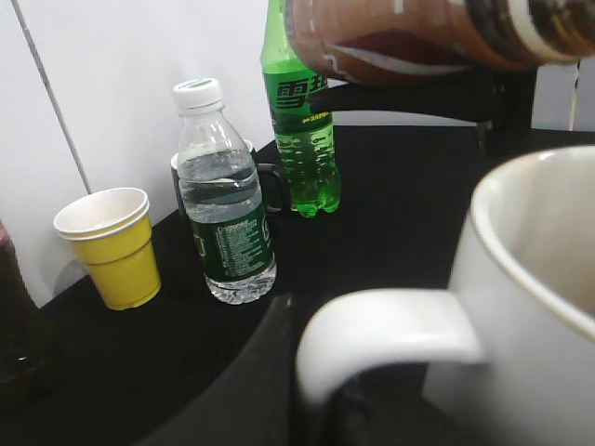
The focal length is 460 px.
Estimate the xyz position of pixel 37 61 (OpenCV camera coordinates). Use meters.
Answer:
(-0.220, -0.123, 0.390)

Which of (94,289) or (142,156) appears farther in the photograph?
(142,156)

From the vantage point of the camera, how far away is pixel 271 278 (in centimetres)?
38.1

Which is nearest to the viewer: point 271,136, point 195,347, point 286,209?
point 195,347

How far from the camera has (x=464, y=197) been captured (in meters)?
0.474

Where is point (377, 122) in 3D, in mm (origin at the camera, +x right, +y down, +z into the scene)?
(129, -138, 737)

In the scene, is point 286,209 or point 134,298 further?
point 286,209

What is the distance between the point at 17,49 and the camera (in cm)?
37.4

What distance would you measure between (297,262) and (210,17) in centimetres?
34.7

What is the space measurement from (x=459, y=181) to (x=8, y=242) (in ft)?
1.392

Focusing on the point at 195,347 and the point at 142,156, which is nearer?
the point at 195,347

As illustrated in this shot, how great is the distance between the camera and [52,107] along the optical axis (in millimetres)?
404

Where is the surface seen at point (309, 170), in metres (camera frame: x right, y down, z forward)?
(0.012, -0.038, 0.467)

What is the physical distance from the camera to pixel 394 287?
36.4cm

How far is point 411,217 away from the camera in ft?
1.489

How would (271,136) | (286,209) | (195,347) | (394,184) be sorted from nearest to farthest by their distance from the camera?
1. (195,347)
2. (286,209)
3. (394,184)
4. (271,136)

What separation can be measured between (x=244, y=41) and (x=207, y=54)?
0.282 feet

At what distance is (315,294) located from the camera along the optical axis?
369 millimetres

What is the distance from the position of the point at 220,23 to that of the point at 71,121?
10.15 inches

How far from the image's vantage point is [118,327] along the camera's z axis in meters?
0.364

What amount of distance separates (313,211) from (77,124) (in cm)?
24.2

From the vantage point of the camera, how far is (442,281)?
1.188 feet

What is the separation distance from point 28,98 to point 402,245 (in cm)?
34.3
